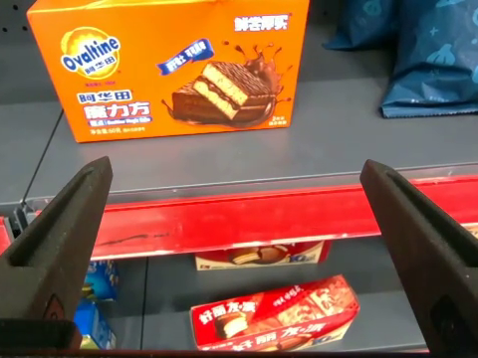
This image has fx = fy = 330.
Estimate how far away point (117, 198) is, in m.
0.22
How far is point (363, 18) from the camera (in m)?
0.34
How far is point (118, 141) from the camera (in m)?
0.26
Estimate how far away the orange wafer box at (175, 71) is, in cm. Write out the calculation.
True size ≈ 17.0 cm
Edges: (49, 71), (298, 71)
Size in pixels = 298 − 49 = 249 px
Distance = focal length × true size / size in pixels = 330 × 17.0 / 249 = 22.5 cm
